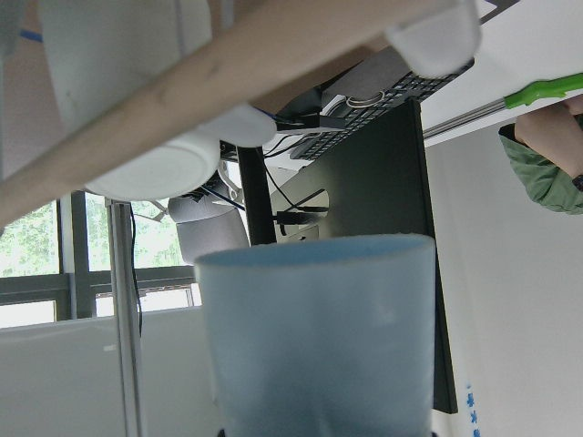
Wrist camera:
(1) Of the surface at (540, 76) and the surface at (259, 327), which is a longer way from the camera?
Solution: The surface at (540, 76) sits farther back.
(2) If you stretched a string from the surface at (540, 76) straight to the surface at (332, 424), how long would it be?
Solution: It's about 0.853 m.
(3) What is the true 3D distance from the surface at (335, 35) to the surface at (72, 346)?
Solution: Looks like 2.021 m.
(4) Depth reading at the surface at (72, 346)?
Solution: It's about 1.767 m away.
(5) Find the distance between the surface at (259, 327) and the surface at (266, 319).
Solution: Estimated: 0.003 m.
